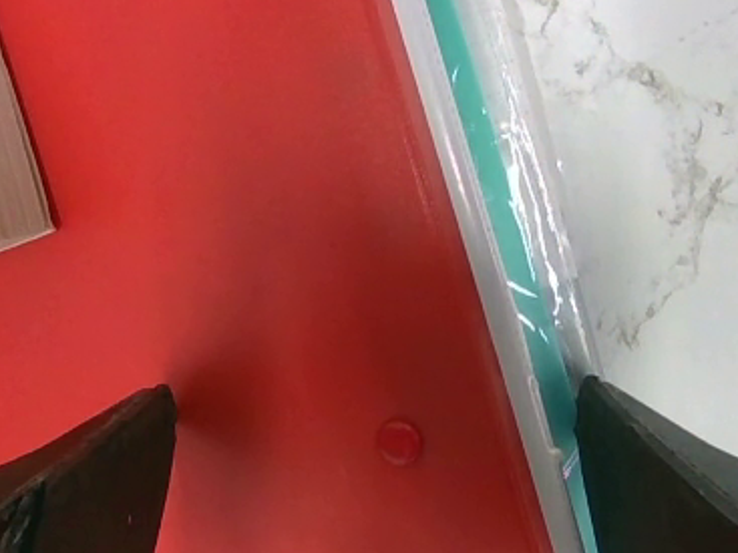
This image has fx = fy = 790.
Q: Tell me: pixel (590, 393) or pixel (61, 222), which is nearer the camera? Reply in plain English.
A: Out of pixel (590, 393) and pixel (61, 222), closest to the camera is pixel (590, 393).
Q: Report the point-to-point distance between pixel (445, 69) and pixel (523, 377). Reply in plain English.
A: The distance separating pixel (445, 69) and pixel (523, 377) is roughly 0.057 metres.
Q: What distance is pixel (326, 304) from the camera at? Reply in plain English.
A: Relative to the camera, pixel (326, 304) sits at a depth of 0.151 metres.
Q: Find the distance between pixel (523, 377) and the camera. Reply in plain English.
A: Along the camera's viewing axis, pixel (523, 377) is 0.143 metres out.
